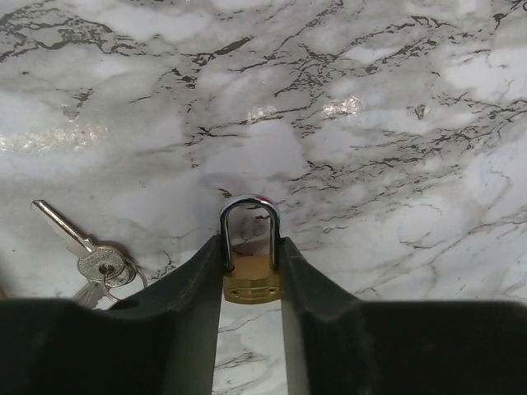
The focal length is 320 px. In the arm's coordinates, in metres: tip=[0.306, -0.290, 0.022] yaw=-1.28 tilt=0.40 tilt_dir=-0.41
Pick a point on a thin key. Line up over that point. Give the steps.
Thin key: at (81, 246)
Spot straight below the gripper: (249, 234)
Error right in the picture ~ -0.071 m
Error up in the picture ~ 0.009 m (measured parallel to the ground, though from here the point appears below the landing spot)
Picture right, in the arm's axes = (cos(yaw), sin(yaw)) = (cos(-1.28), sin(-1.28)) = (0.287, -0.958)
Picture up, in the arm's axes = (-sin(yaw), cos(yaw)) = (0.958, 0.287)
Move = error right * picture right + error up * picture up = -0.071 * (0.287, -0.958) + 0.009 * (0.958, 0.287) = (-0.012, 0.071) m
Target = tip + move = (0.306, -0.290) + (-0.012, 0.071) = (0.294, -0.219) m
Length of the move = sqrt((-0.012)**2 + 0.071**2) = 0.072 m
Lined up already (within 0.02 m)? 0.072 >= 0.02, so no
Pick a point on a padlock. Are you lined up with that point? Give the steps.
Padlock: at (251, 279)
Spot straight below the gripper: (249, 234)
Error right in the picture ~ -0.002 m
Error up in the picture ~ -0.018 m
Picture right, in the arm's axes = (cos(yaw), sin(yaw)) = (cos(-1.28), sin(-1.28)) = (0.287, -0.958)
Picture up, in the arm's axes = (-sin(yaw), cos(yaw)) = (0.958, 0.287)
Move = error right * picture right + error up * picture up = -0.002 * (0.287, -0.958) + (-0.018) * (0.958, 0.287) = (-0.018, -0.003) m
Target = tip + move = (0.306, -0.290) + (-0.018, -0.003) = (0.288, -0.293) m
Length of the move = sqrt((-0.018)**2 + (-0.003)**2) = 0.018 m
Lined up (within 0.02 m)? 0.018 < 0.02, so yes
